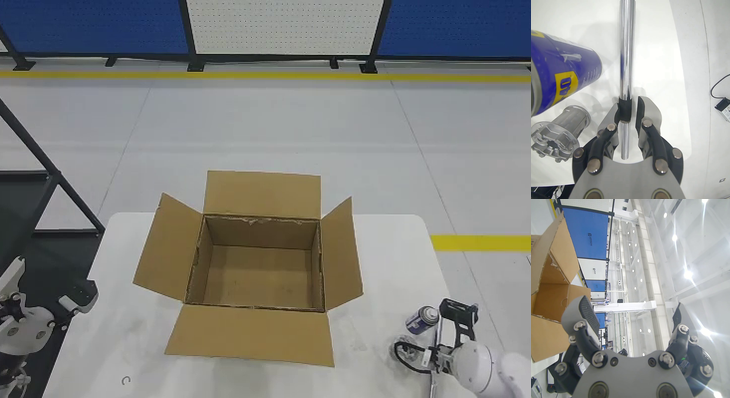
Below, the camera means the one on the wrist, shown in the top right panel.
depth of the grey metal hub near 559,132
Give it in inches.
It's about 3.7 inches away.

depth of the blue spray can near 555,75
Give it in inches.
It's about 1.7 inches away.

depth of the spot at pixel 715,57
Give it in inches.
It's about 26.2 inches away.

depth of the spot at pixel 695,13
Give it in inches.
It's about 22.5 inches away.

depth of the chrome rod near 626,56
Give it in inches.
It's about 3.6 inches away.

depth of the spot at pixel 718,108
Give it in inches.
It's about 30.4 inches away.

